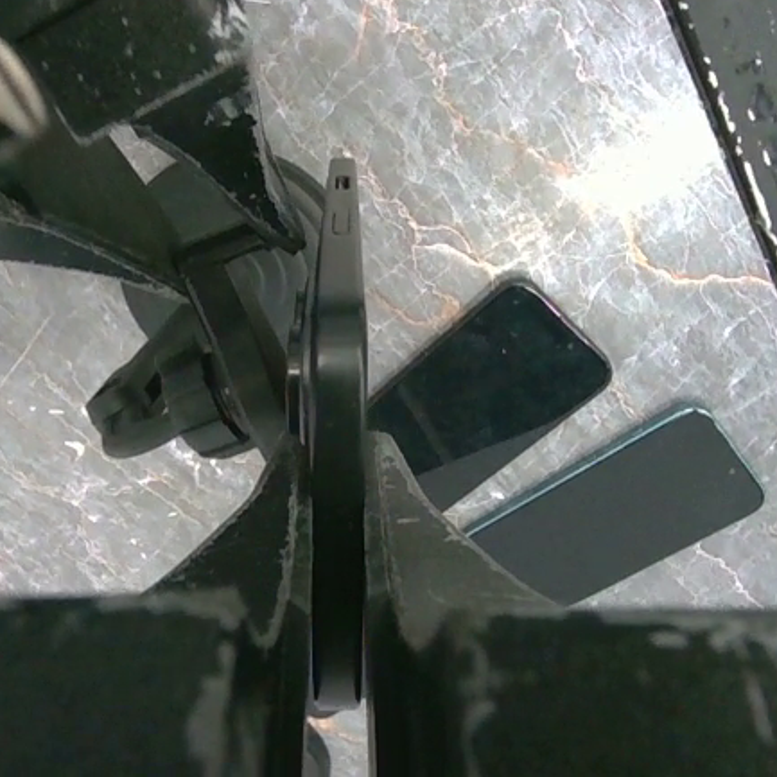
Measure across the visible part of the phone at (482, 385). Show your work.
Actual size ≈ 7.1 cm
Edges: (442, 336), (529, 443)
Size in the image = √((529 − 442)² + (443 − 336)²) = 138 px
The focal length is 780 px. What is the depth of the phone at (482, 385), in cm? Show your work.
Depth = focal length × actual size / size in the image = 780 × 7.1 / 138 = 40.1 cm
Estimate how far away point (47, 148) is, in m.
0.145
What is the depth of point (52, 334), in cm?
39.6
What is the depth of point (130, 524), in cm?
43.9
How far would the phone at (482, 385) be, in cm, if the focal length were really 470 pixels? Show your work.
Depth = focal length × actual size / size in the image = 470 × 7.1 / 138 = 24.2 cm
